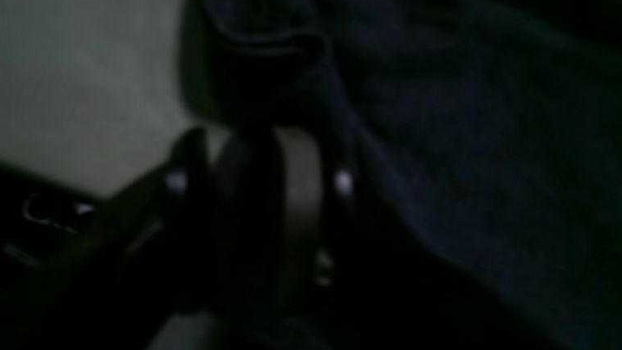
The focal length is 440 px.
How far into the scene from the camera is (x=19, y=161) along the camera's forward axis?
0.318 feet

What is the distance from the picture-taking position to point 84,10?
99mm

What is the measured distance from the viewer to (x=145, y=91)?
0.10 m

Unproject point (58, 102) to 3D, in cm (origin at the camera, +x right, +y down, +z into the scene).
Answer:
(-6.1, -1.8, 9.9)

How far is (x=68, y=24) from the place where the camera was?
0.323 feet

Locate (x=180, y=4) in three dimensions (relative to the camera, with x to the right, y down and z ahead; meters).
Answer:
(-0.032, -0.042, 0.106)

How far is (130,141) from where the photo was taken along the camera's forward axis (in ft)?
0.34

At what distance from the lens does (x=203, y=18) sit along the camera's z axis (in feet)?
0.35

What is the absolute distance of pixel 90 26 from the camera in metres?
0.10

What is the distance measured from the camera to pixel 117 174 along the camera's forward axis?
0.341 ft

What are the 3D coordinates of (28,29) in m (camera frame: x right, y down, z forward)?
(-0.066, -0.034, 0.096)

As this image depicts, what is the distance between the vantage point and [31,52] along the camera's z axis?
0.10m
